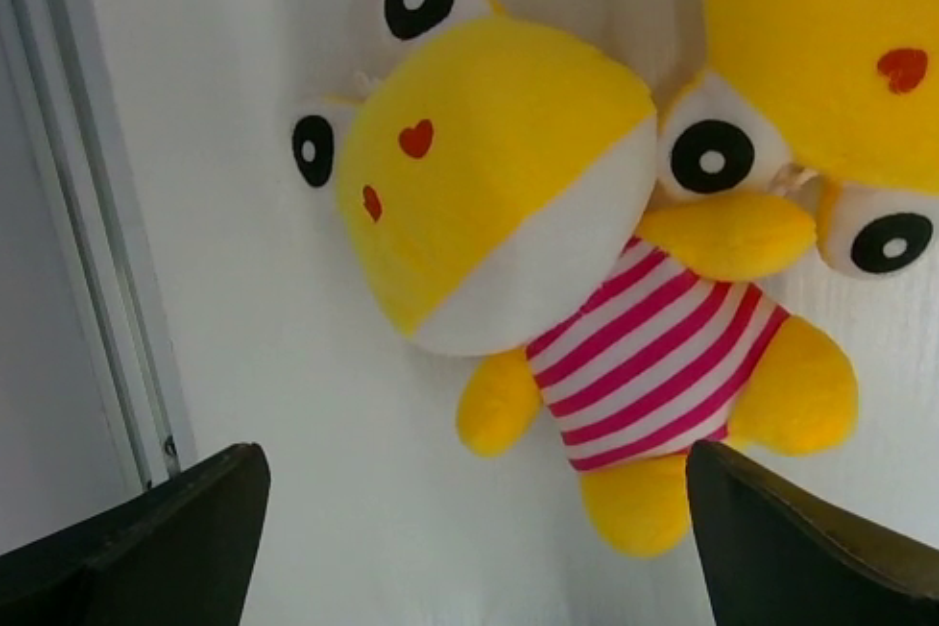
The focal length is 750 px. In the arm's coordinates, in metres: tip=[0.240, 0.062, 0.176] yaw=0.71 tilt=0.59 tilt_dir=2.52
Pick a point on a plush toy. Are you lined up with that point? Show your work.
Plush toy: at (490, 177)
Going straight down, the gripper lands at: (525, 337)
Offset right in the image: about -0.007 m
Offset up in the image: about 0.051 m
Image right, in the arm's axes = (cos(yaw), sin(yaw)) = (cos(0.71), sin(0.71)) = (0.758, 0.652)
Image up, in the arm's axes = (-sin(yaw), cos(yaw)) = (-0.652, 0.758)
Move = offset right * image right + offset up * image up = -0.007 * (0.758, 0.652) + 0.051 * (-0.652, 0.758) = (-0.039, 0.034) m
Goal = tip + move = (0.240, 0.062) + (-0.039, 0.034) = (0.201, 0.096) m
Length of the move = sqrt((-0.039)^2 + 0.034^2) = 0.052 m
Lined up (within 0.02 m)? 0.052 >= 0.02, so no
